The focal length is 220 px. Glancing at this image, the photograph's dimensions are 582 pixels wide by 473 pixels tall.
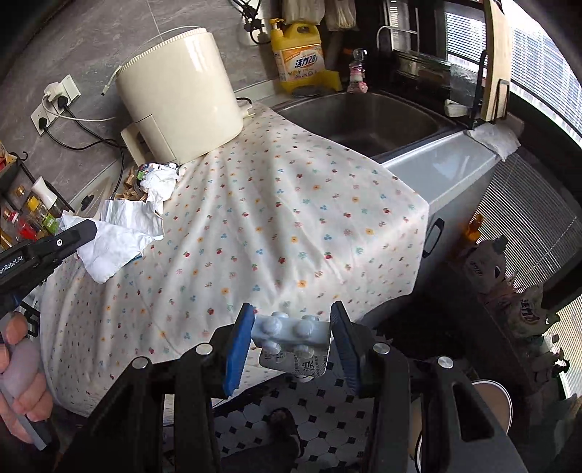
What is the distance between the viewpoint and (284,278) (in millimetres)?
213

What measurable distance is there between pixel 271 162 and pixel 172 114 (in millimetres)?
214

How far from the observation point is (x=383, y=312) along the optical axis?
0.739 meters

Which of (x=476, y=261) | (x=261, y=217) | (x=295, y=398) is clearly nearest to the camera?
(x=261, y=217)

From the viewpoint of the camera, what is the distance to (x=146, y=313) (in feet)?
0.725

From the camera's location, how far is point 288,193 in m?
0.269

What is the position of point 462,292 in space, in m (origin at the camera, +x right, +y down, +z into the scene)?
(0.696, 0.176, 0.702)

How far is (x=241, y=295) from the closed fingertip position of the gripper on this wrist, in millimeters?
98

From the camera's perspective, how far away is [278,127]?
0.371 m

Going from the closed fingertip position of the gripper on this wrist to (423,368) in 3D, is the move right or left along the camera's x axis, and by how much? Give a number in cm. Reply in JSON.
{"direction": "right", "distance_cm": 5.0}

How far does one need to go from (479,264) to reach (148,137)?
102.6cm

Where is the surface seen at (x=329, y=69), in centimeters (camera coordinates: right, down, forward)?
(11.8, -55.4, 51.8)

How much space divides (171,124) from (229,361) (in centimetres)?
40.7

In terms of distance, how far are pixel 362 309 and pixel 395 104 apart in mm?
496

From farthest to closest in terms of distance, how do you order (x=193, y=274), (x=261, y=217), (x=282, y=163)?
(x=282, y=163)
(x=261, y=217)
(x=193, y=274)

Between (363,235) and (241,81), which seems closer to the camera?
(363,235)

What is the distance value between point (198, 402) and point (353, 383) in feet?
0.178

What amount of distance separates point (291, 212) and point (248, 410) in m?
1.086

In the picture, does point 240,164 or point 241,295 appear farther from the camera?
point 240,164

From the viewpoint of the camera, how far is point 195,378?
0.200 ft

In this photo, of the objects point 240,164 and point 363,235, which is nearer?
point 363,235

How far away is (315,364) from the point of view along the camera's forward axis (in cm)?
12.3

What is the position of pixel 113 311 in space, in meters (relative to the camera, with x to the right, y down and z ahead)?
(-0.250, 0.087, 0.233)

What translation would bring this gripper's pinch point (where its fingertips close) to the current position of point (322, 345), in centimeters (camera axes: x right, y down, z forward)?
(1.6, 1.4, -2.0)

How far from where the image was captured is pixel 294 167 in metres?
0.293

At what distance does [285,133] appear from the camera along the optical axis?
362mm

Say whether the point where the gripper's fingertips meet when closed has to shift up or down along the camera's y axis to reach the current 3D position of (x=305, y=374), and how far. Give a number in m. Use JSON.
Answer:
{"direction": "down", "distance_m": 0.041}
